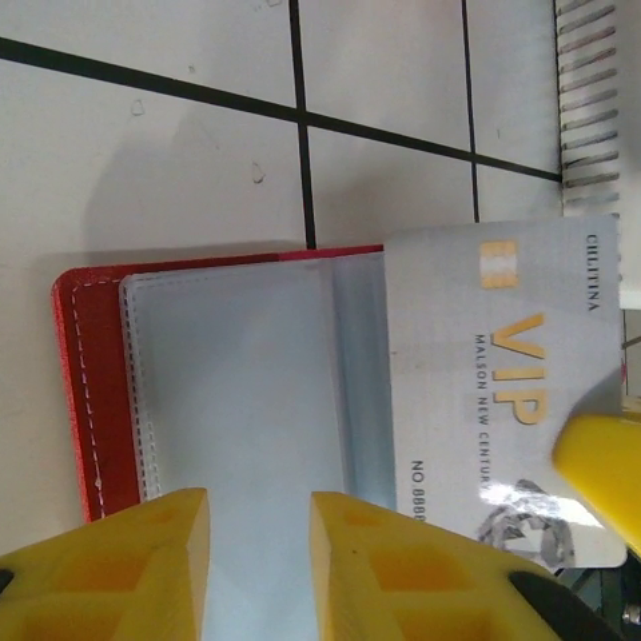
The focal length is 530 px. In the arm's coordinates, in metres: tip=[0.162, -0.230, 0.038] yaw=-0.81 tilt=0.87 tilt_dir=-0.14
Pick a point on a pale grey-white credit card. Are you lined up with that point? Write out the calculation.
Pale grey-white credit card: pixel (506, 307)
Spot straight below the gripper: (178, 487)
Error right in the image ~ 0.067 m
Error up in the image ~ 0.038 m
Image right, in the arm's axes = (cos(yaw), sin(yaw)) = (cos(-0.81), sin(-0.81)) = (0.689, -0.724)
Image up, in the arm's axes = (-sin(yaw), cos(yaw)) = (0.724, 0.689)
Move = error right * image right + error up * image up = 0.067 * (0.689, -0.724) + 0.038 * (0.724, 0.689) = (0.074, -0.022) m
New position = tip + move = (0.162, -0.230) + (0.074, -0.022) = (0.236, -0.252) m
Distance to move = sqrt(0.074**2 + (-0.022)**2) = 0.077 m
Lined up (within 0.02 m)? 0.077 >= 0.02, so no
